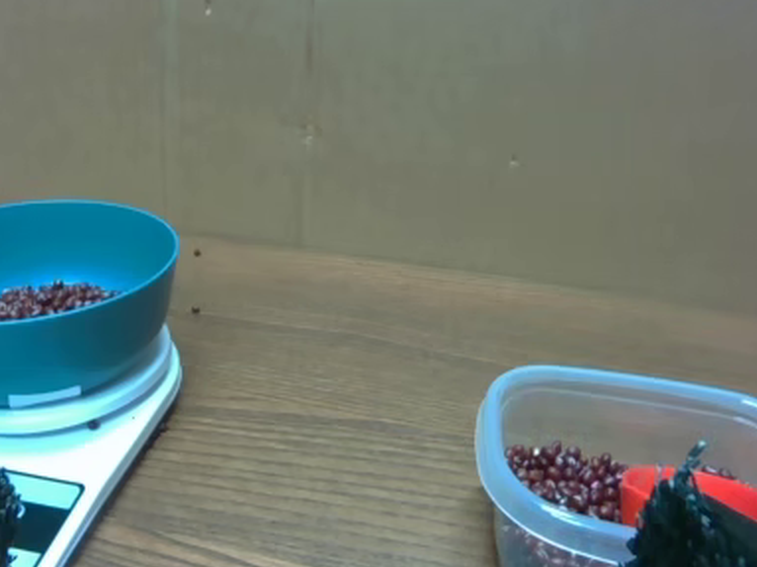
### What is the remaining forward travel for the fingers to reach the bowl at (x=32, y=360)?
About 7.6 inches

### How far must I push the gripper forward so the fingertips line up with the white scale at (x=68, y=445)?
About 7.7 inches

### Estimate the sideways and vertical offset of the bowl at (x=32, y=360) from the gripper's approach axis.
Left by 5.8 inches, down by 3.7 inches

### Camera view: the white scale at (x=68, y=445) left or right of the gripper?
Left

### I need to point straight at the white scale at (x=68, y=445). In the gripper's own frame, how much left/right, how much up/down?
Left by 5.5 inches, down by 5.9 inches

